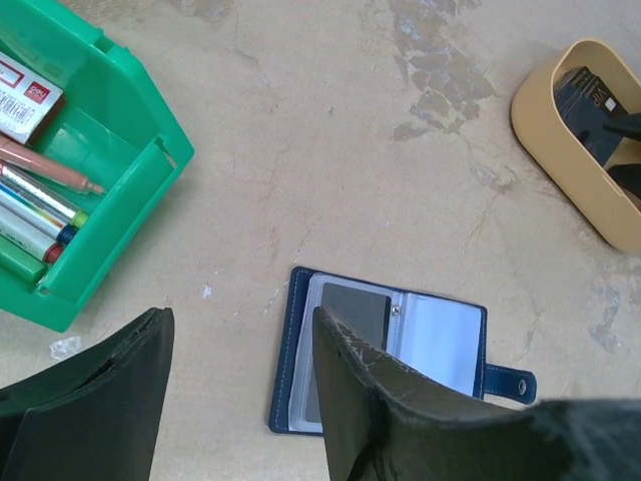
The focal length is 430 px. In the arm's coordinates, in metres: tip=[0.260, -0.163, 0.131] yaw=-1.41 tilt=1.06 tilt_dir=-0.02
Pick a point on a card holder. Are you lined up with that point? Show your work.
Card holder: pixel (503, 381)
Spot straight below the gripper: (190, 323)
Error right in the picture ≈ 0.216 m
Error up in the picture ≈ -0.038 m
Picture right, in the arm's axes = (cos(yaw), sin(yaw)) = (cos(-1.41), sin(-1.41)) = (0.160, -0.987)
Picture up, in the arm's axes = (-sin(yaw), cos(yaw)) = (0.987, 0.160)
Move = error right * picture right + error up * picture up = 0.216 * (0.160, -0.987) + (-0.038) * (0.987, 0.160) = (-0.003, -0.219) m
Target = tip + move = (0.260, -0.163) + (-0.003, -0.219) = (0.257, -0.382) m
Length of the move = sqrt((-0.003)^2 + (-0.219)^2) = 0.219 m
Lined up (within 0.02 m)? 0.219 >= 0.02, so no
